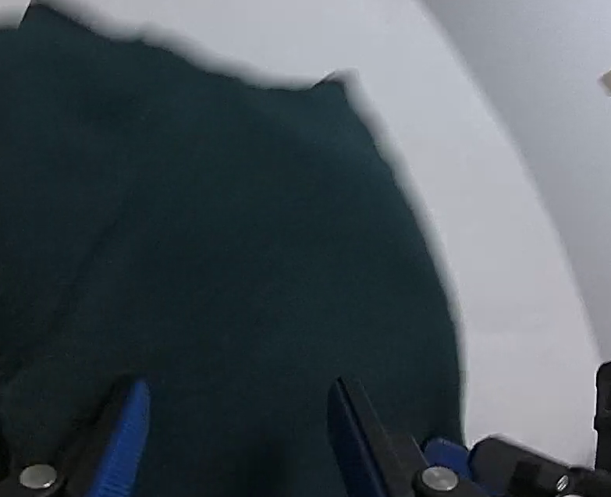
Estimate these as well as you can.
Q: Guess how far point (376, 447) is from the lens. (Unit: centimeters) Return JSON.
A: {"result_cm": 9.1}
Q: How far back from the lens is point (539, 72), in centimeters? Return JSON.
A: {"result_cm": 163.2}
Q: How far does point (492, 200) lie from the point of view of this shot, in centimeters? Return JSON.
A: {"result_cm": 57.5}
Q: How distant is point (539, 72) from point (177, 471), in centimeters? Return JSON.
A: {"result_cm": 193.7}
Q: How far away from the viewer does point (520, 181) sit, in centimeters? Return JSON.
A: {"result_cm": 76.7}
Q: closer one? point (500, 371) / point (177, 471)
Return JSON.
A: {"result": "point (177, 471)"}
